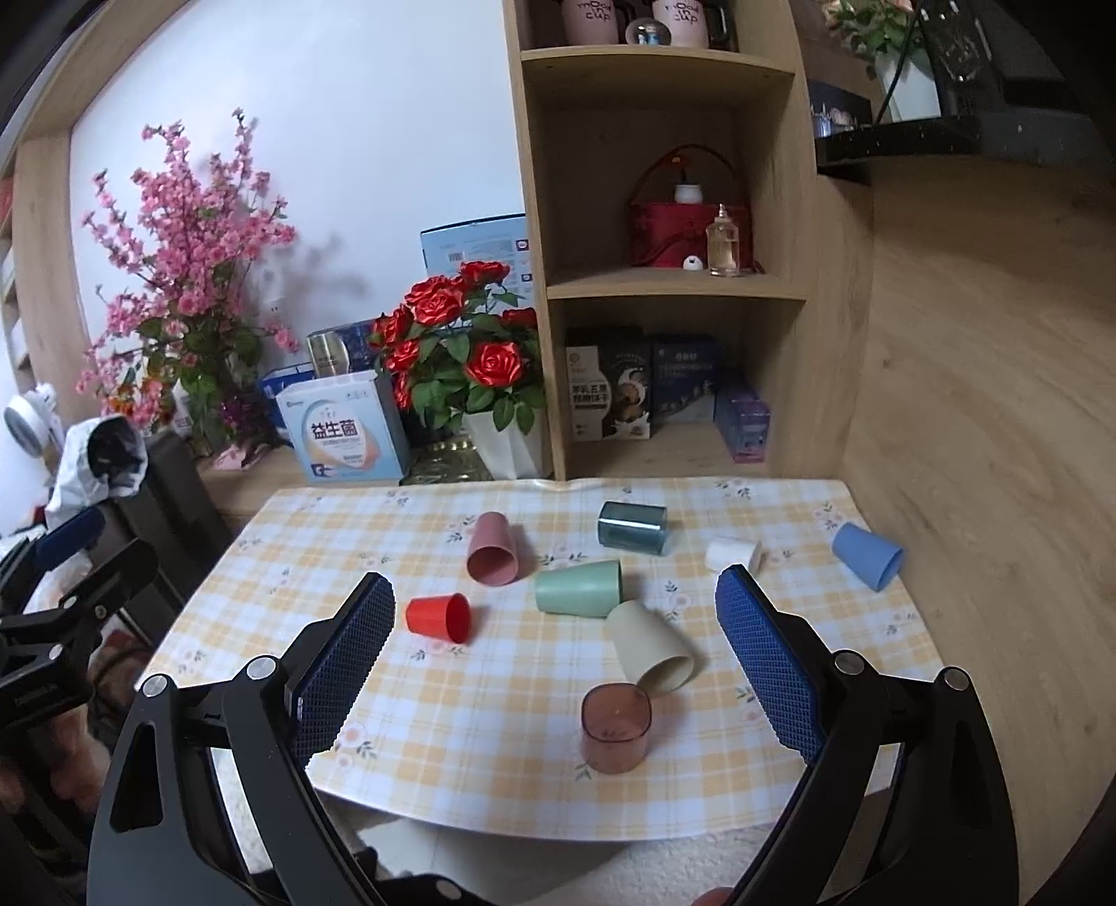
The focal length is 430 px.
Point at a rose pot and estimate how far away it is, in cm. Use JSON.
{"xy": [499, 446], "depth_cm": 75.2}
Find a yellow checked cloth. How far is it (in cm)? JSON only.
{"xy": [433, 704], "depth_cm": 42.9}
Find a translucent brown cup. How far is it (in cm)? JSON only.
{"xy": [616, 725], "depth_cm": 31.4}
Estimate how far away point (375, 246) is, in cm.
91.0
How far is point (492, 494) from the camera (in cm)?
77.7
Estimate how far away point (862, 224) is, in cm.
46.3
